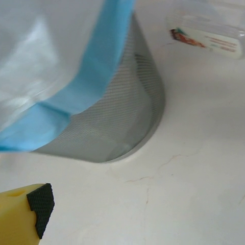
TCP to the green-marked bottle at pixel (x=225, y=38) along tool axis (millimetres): 232
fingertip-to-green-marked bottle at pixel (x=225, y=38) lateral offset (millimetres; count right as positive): +104
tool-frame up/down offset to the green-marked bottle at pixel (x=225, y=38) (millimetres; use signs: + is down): -52
